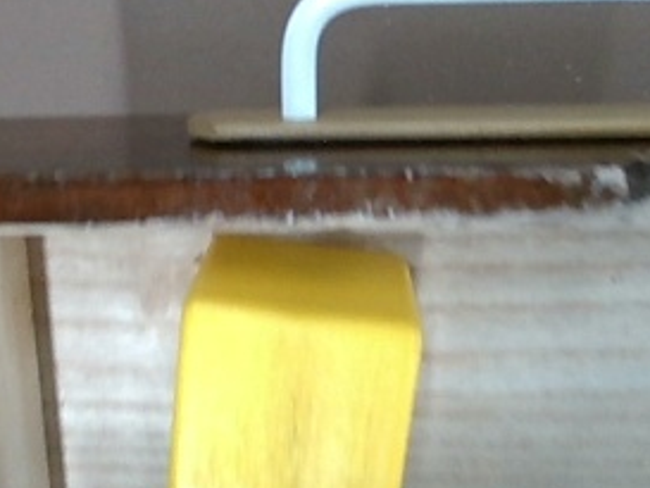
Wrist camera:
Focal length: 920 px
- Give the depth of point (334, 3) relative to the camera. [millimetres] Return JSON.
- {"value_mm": 178}
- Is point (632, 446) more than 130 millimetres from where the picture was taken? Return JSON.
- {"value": true}
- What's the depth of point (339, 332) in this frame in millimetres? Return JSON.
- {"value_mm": 185}
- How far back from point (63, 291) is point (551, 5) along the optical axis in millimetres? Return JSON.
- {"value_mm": 86}
